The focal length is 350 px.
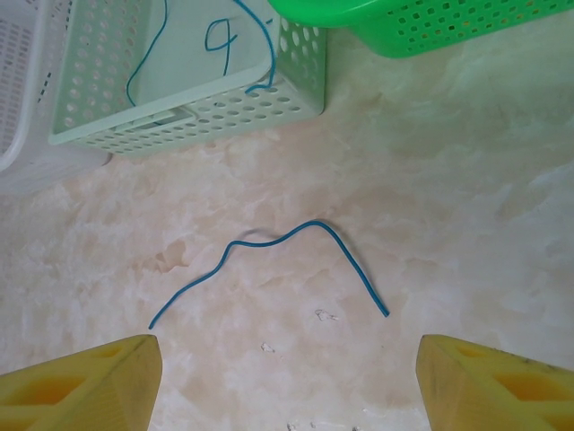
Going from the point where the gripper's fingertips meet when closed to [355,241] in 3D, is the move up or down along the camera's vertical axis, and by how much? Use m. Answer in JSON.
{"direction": "up", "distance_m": 0.020}

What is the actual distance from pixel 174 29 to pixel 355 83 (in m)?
0.24

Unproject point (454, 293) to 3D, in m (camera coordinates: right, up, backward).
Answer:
(0.095, -0.042, -0.199)

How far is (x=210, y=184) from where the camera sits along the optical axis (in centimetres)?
31.7

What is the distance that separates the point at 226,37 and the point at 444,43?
21.1cm

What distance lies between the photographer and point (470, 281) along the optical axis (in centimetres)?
19.6

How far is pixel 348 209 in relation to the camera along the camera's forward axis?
0.798 feet

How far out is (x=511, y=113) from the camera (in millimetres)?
202

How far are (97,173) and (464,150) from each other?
39.4 cm

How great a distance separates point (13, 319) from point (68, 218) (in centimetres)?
15.8

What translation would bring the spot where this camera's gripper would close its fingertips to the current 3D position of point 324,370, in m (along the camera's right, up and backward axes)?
(0.024, -0.063, -0.136)

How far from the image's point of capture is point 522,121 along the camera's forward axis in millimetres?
198

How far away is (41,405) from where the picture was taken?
0.201 feet

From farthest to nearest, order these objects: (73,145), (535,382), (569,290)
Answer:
(73,145) → (569,290) → (535,382)

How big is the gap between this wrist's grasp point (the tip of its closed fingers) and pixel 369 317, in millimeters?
140

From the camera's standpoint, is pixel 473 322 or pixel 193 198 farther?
pixel 193 198

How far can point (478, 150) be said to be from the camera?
0.21 metres

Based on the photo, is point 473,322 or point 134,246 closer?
point 473,322

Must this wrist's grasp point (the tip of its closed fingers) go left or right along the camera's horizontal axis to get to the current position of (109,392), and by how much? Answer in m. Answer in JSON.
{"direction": "left", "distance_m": 0.036}

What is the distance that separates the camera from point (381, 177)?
0.23 meters

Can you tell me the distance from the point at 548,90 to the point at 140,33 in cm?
40.6

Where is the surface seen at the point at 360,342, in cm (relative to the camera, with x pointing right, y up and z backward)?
(4.6, -7.7, -22.1)

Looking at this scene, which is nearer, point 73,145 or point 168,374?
point 168,374

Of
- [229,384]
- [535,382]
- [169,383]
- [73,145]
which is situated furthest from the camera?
[73,145]

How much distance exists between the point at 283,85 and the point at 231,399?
0.22 m

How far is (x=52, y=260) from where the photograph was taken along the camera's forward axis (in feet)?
1.42

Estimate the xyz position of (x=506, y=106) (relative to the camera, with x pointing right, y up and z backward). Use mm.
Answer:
(128, 66, -204)
